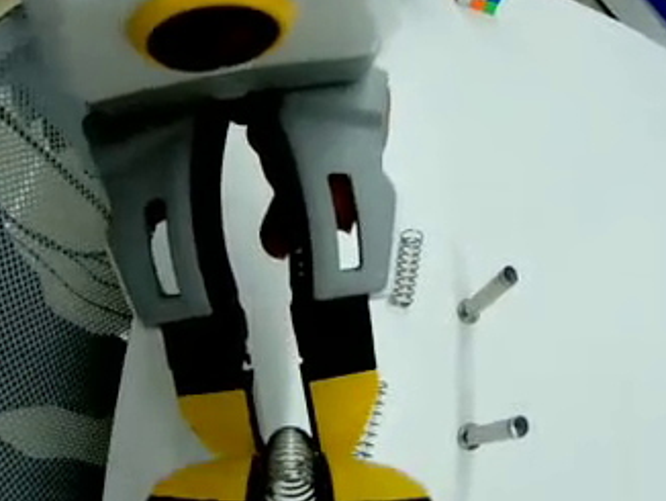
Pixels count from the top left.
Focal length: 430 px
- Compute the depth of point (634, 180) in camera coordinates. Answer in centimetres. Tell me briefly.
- It's roughly 38.1 cm from the lens.
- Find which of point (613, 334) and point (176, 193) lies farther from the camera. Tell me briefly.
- Point (613, 334) is the more distant one.
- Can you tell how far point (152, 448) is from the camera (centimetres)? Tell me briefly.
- Depth: 20.7 cm.
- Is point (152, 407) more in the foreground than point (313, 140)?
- No
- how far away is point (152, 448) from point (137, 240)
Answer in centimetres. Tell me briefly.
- About 15.9 cm.
